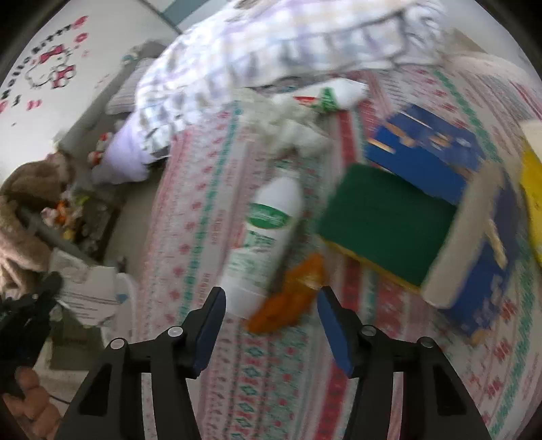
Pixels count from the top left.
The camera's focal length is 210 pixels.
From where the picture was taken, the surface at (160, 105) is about 0.319 m away.
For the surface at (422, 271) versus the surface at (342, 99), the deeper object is the surface at (342, 99).
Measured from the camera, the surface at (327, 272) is 0.144 m away.
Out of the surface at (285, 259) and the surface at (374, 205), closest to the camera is the surface at (374, 205).
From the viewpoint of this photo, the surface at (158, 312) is 0.219 m away.
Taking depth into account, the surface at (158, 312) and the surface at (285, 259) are 0.176 m apart.
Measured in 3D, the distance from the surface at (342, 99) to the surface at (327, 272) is 0.170 m.
